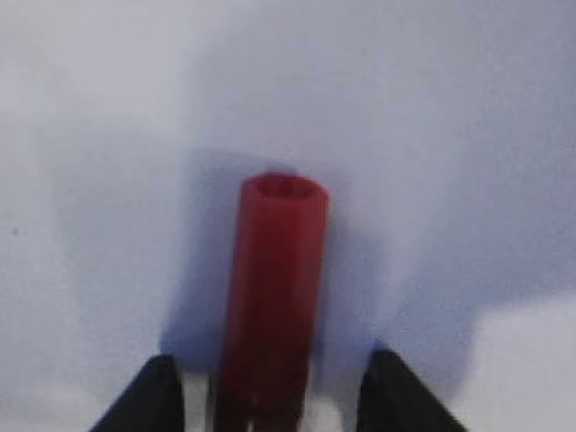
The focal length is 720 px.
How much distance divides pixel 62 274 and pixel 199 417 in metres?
0.034

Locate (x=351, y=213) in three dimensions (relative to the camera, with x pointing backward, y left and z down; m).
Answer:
(-0.108, -0.009, 0.000)

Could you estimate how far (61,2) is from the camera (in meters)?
0.099

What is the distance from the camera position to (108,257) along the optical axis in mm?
114

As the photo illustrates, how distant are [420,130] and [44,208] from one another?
0.191 ft

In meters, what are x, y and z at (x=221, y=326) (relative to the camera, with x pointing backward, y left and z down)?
(-0.118, 0.011, 0.018)

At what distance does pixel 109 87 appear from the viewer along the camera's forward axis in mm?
103

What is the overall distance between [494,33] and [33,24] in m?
0.062

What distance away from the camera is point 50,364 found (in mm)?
124

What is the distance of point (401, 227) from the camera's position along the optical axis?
10.8 cm

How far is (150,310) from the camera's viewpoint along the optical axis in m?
0.117

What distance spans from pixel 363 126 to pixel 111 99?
36mm

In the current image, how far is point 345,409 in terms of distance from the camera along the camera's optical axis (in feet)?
0.402

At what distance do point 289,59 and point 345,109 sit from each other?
10 millimetres

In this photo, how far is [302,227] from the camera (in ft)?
0.322

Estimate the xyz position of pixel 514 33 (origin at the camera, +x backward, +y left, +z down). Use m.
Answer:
(-0.096, -0.030, -0.024)

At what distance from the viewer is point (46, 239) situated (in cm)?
11.4
